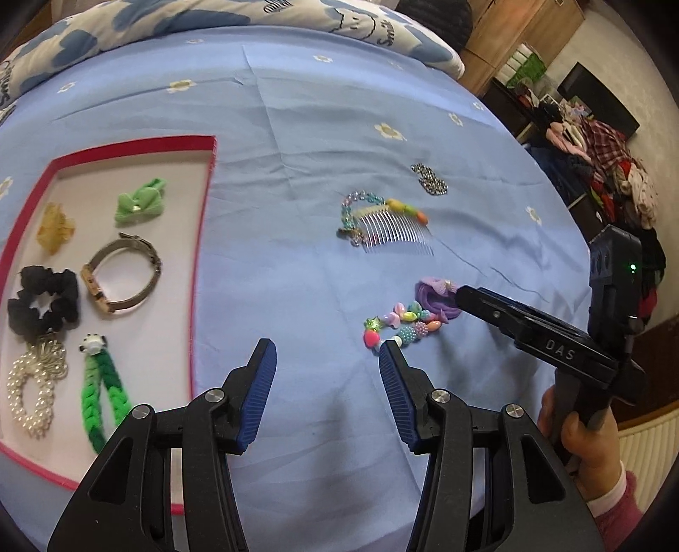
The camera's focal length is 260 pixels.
need distance the point at x=174, y=94 to the watch at x=123, y=276
Options: 63.3 centimetres | 42.9 centimetres | 19.8 centimetres | 29.1 centimetres

29.1 centimetres

Determine whether the point at x=125, y=158 is positioned farther from the camera than the point at x=128, y=293.
Options: No | Yes

Yes

Can you tell how far the point at x=174, y=94 is from the camera?
Options: 88.2 centimetres | 25.5 centimetres | 47.4 centimetres

25.5 centimetres

Which is the more faraway one, the watch at x=123, y=276 or the point at x=495, y=212?
Options: the watch at x=123, y=276 | the point at x=495, y=212

the point at x=495, y=212

How far are the point at x=495, y=212 and the point at x=393, y=345 from each other?
Options: 34.4 centimetres | 86.3 centimetres | 136.7 centimetres | 54.5 centimetres

34.4 centimetres

the depth at the point at x=414, y=395?
Options: 40.2 centimetres | 7.7 centimetres | 23.2 centimetres | 13.4 centimetres

7.7 centimetres

Depth order question: does the point at x=265, y=252 come after the point at x=393, y=345 going away from the camera?
Options: No | Yes

Yes

